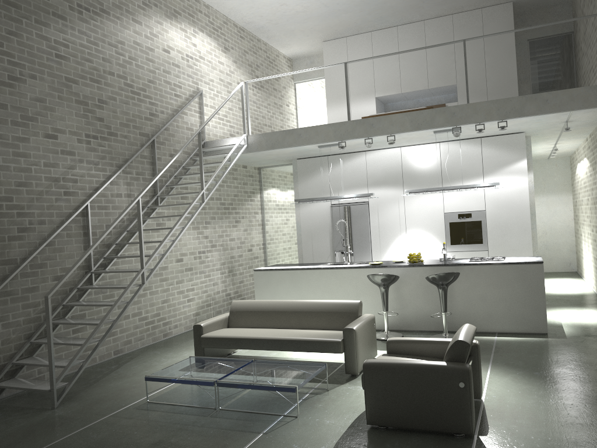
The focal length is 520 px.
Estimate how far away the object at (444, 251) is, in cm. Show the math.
Endpoints: (444, 241), (444, 261)
Actual size ≈ 30.6 cm
Size in pixels = 261 - 241 = 20 px
Depth = focal length * actual size / size in pixels = 520 * 30.6 / 20 = 795.6 cm
